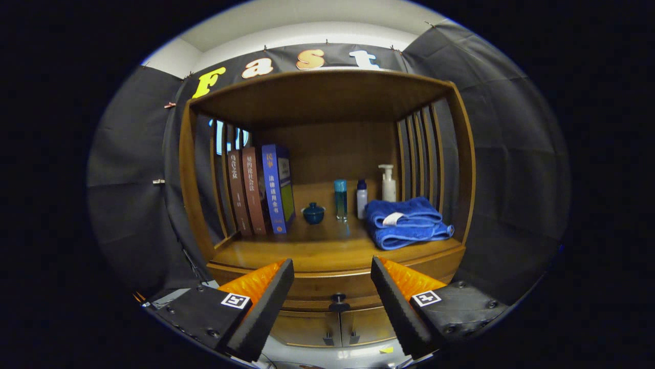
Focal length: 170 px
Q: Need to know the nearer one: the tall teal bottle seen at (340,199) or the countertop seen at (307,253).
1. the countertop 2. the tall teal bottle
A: 1
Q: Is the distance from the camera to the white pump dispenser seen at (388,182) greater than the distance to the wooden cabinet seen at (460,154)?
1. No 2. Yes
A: 2
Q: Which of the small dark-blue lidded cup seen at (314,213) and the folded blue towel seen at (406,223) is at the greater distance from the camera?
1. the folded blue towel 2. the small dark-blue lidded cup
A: 2
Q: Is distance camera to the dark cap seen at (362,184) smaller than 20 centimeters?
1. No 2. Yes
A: 1
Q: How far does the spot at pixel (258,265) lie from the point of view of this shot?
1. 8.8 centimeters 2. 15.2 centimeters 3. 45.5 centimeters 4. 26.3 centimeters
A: 4
